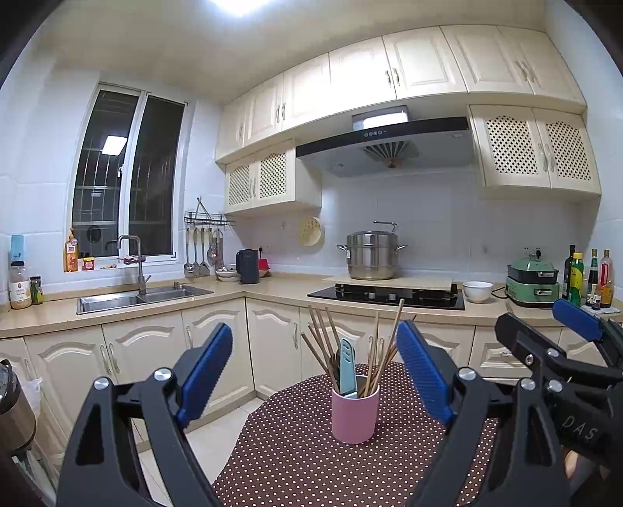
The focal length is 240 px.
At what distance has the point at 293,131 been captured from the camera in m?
1.336

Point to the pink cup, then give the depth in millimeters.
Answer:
[355, 413], 323 millimeters

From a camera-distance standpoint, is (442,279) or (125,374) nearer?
(125,374)

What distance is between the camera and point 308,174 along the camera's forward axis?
1562 mm

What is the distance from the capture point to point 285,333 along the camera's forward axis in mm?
1211

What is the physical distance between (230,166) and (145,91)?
1042mm

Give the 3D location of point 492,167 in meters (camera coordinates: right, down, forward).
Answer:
(0.824, -0.432, 0.815)

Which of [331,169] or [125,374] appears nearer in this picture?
[125,374]

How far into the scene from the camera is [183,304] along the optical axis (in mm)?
1036

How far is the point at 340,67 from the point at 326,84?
0.148 m

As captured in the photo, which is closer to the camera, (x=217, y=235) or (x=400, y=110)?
(x=400, y=110)

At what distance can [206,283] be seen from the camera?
62.18 inches

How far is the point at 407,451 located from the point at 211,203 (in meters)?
1.930

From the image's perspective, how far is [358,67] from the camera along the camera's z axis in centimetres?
101.1

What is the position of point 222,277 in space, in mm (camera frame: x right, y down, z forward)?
(-687, 123, 1715)

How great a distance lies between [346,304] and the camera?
3.410 ft

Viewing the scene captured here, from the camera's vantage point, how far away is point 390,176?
1414 mm

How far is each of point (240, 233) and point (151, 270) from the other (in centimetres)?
85.5
